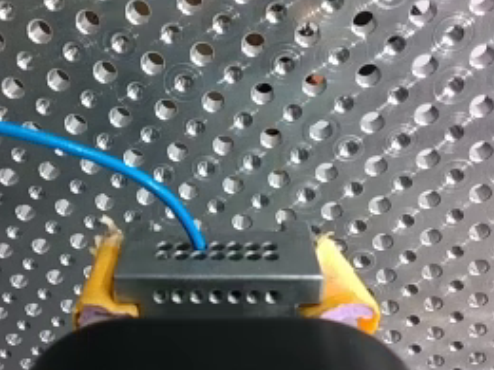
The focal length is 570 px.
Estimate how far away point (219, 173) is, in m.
0.246
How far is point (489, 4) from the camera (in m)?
0.199
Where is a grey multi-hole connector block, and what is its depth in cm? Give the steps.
Location: (253, 276)
Edges: (116, 271), (320, 271)
Span in pixels = 320 - 116 = 204 px
Real span ≈ 4.0 cm
Depth = focal length · real span / span in pixels = 570 · 4.0 / 204 = 11.2 cm
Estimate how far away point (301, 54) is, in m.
0.215
